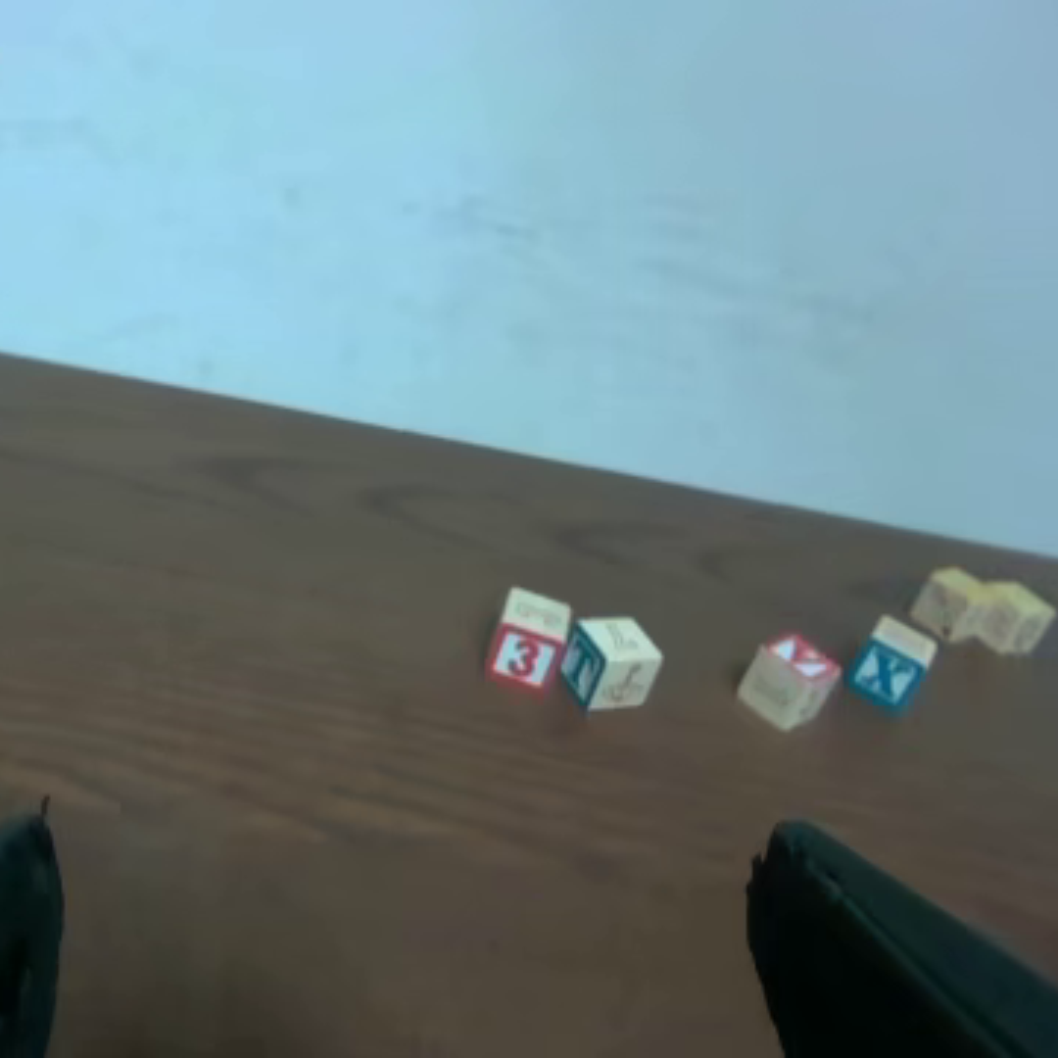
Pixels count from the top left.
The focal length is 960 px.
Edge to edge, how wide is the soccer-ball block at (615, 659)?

4.2 cm, roughly.

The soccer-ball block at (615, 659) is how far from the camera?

The camera is 40.9 cm from the soccer-ball block at (615, 659).

